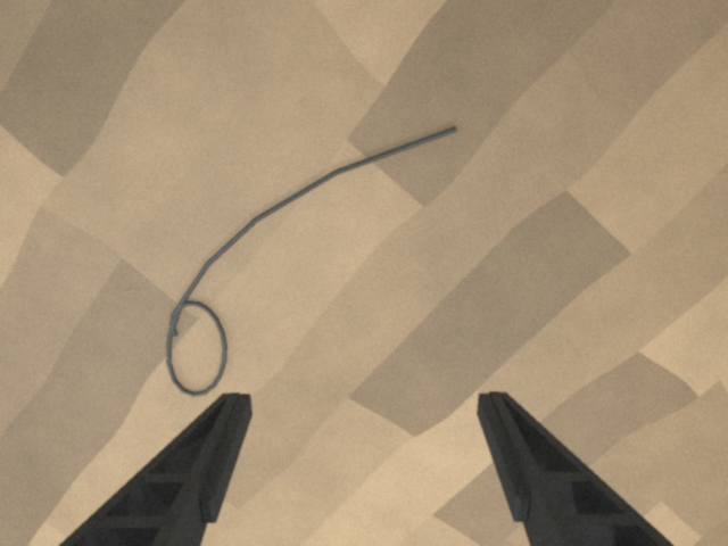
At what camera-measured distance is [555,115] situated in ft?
0.833

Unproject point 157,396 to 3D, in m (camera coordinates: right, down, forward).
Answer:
(-0.131, 0.078, 0.318)

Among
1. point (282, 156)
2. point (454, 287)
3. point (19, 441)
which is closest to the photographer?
point (282, 156)

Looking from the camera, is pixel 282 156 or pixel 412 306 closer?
pixel 282 156

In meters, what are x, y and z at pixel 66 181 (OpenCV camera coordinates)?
(-0.161, -0.050, 0.271)

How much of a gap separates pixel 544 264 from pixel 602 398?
0.100 meters

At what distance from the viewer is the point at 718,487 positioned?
0.333m

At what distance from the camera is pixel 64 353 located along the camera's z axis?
30.8 centimetres

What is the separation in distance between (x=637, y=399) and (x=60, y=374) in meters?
0.360

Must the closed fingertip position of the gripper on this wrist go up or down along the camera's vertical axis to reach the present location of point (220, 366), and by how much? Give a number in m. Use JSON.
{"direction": "down", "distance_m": 0.032}

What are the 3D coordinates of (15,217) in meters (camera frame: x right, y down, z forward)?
(-0.194, -0.031, 0.279)

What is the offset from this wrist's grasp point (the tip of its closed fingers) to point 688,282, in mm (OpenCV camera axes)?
(183, -20, 184)

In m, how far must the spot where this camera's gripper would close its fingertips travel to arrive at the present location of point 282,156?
0.191

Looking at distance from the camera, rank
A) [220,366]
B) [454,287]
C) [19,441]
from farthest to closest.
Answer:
[19,441] → [220,366] → [454,287]

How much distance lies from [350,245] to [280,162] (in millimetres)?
59

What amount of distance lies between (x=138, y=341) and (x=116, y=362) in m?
0.021

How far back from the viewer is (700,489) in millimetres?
334

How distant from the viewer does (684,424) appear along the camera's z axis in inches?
12.47

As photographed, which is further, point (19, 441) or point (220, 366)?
point (19, 441)

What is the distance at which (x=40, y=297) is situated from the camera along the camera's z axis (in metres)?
0.296

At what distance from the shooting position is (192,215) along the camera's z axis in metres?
0.276

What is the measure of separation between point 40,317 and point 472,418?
0.271m

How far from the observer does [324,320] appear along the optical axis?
11.68 inches

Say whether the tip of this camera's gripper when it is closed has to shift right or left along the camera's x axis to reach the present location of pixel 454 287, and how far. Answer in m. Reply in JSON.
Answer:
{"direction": "right", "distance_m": 0.052}

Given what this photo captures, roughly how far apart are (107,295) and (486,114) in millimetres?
236

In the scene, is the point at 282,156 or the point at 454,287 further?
the point at 454,287

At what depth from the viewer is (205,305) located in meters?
0.294
